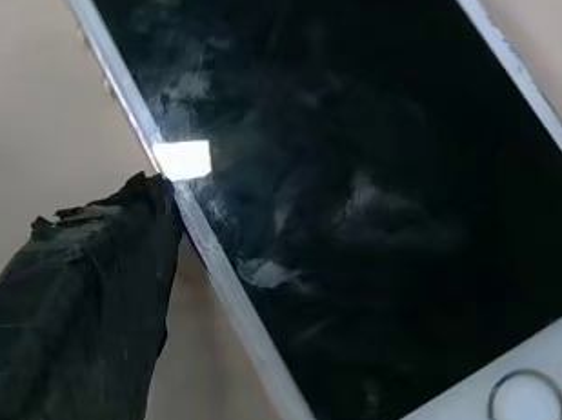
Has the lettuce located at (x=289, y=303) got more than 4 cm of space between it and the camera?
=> The camera can't see the lettuce from here.
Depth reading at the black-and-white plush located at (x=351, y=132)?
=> I can't tell, because I don't see any black-and-white plush.
Work out how far the surface at (x=488, y=271) is from the camera's viewpoint.
=> It's about 9.6 cm away.
